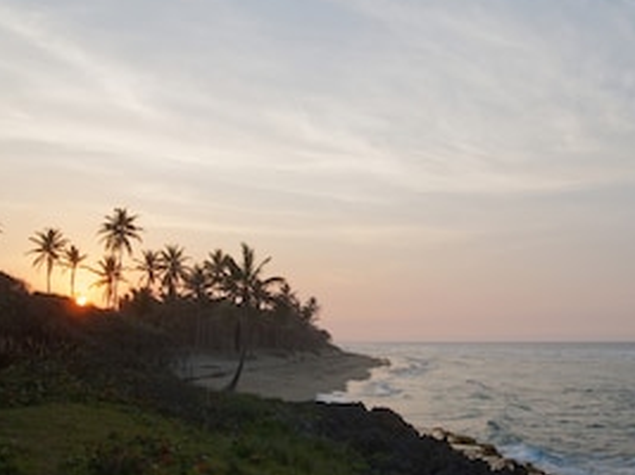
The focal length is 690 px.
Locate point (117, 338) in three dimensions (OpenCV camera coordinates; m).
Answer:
(-9.90, 5.02, 35.56)

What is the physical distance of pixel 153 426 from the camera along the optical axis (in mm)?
21018

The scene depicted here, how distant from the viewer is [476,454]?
3228 centimetres

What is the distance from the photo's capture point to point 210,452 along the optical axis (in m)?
18.5

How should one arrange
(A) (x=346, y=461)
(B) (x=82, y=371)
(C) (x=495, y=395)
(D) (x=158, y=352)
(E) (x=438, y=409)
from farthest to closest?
1. (C) (x=495, y=395)
2. (E) (x=438, y=409)
3. (D) (x=158, y=352)
4. (B) (x=82, y=371)
5. (A) (x=346, y=461)

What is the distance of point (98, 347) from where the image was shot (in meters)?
31.2

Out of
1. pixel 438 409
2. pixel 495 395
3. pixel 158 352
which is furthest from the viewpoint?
pixel 495 395

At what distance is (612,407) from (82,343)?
39717mm

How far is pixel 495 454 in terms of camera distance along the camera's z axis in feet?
107

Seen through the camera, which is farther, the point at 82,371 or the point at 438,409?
the point at 438,409

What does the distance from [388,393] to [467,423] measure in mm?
20270

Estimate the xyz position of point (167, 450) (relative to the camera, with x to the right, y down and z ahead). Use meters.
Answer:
(-3.42, 4.91, 16.55)

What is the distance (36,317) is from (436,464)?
1707 centimetres

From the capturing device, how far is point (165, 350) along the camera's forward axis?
41138 millimetres

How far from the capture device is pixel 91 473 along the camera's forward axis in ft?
47.1

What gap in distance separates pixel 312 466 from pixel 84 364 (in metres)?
12.4

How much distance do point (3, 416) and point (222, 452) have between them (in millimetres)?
5842

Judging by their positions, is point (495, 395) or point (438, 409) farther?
point (495, 395)

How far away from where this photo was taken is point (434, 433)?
3886 cm

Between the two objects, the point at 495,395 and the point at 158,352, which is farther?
the point at 495,395

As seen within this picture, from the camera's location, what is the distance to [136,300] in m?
69.5

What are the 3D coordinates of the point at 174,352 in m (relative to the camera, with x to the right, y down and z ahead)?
(-9.00, 7.33, 45.31)

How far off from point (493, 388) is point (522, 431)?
95.6 ft
